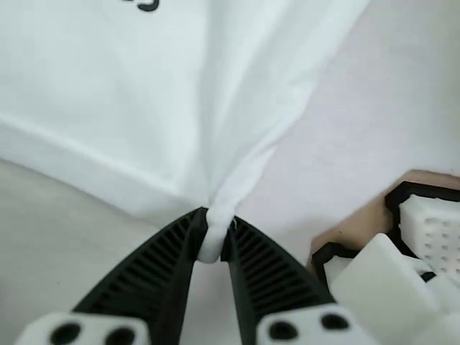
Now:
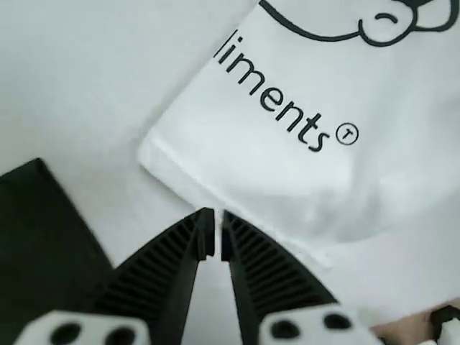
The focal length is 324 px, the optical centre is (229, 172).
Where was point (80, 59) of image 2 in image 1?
out of view
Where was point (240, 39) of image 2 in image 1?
out of view
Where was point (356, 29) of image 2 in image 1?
out of view
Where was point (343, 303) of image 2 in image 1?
[277, 219]
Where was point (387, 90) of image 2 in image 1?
out of view
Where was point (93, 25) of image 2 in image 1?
out of view
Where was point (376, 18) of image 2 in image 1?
out of view
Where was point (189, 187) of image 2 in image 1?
[14, 124]
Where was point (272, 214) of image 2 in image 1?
[149, 131]
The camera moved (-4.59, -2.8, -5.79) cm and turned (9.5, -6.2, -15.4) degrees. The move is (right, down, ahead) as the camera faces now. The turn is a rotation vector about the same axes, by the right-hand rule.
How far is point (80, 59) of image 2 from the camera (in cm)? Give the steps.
In image 1: out of view, so can't triangulate
Estimated depth ≈ 19.9 cm
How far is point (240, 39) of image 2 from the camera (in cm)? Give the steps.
In image 1: out of view, so can't triangulate
Estimated depth ≈ 18.5 cm
